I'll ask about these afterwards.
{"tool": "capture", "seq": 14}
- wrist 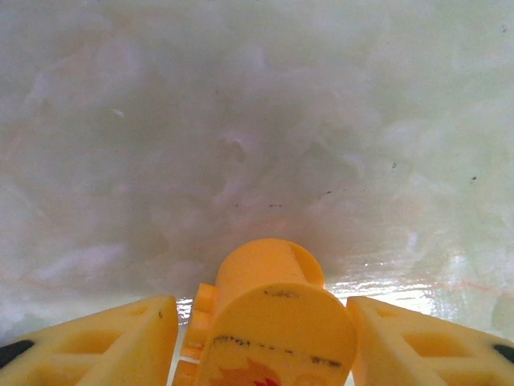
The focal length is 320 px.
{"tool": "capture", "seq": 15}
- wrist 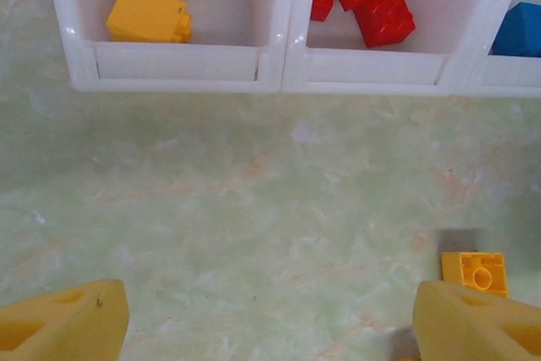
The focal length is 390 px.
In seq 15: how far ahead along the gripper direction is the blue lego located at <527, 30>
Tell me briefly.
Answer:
Something like 22.6 cm.
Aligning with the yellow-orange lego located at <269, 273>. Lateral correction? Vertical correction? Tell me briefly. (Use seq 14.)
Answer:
It needs 0.2 cm right and 1.7 cm up.
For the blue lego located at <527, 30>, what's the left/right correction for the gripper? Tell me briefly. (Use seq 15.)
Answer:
Maybe 18.6 cm right.
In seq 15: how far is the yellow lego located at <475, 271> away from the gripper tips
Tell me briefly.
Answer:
I'd put it at 20.1 cm.
